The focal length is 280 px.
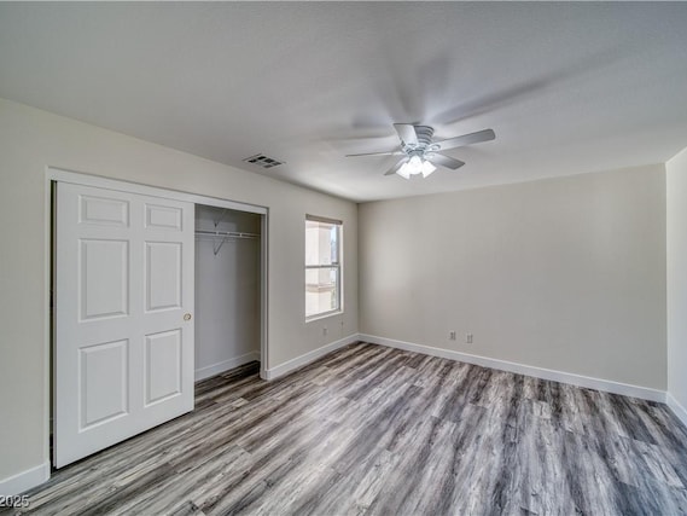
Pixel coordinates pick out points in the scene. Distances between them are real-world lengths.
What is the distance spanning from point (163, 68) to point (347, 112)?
3.53 ft

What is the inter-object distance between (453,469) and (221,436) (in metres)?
1.89

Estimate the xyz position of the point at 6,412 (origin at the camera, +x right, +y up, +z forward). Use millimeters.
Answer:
(-2131, -980, 1831)

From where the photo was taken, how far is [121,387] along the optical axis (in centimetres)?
237

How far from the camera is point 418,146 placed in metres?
2.20

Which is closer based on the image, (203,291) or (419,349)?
(203,291)

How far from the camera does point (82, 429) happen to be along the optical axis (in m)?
2.18

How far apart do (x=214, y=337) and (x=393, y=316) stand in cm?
278

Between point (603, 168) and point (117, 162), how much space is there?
15.8 ft

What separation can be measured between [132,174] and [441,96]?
8.14 feet

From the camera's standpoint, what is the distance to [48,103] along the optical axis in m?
1.90

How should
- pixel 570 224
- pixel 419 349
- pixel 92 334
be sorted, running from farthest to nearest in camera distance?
pixel 419 349 > pixel 570 224 > pixel 92 334

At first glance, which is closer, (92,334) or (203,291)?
(92,334)

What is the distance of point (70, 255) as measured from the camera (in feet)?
6.99

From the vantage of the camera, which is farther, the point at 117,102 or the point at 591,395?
the point at 591,395

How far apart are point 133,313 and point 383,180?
2995 millimetres

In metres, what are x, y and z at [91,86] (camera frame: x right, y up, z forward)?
(-1.49, 1.01, 1.71)

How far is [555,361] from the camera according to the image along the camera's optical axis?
3498 millimetres

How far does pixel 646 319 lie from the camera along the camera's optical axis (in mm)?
3029

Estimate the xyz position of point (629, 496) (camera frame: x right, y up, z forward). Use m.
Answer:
(1.85, -1.53, 1.80)

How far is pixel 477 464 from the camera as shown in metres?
2.11

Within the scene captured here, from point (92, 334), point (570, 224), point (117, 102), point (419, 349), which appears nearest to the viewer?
point (117, 102)

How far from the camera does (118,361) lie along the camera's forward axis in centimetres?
236
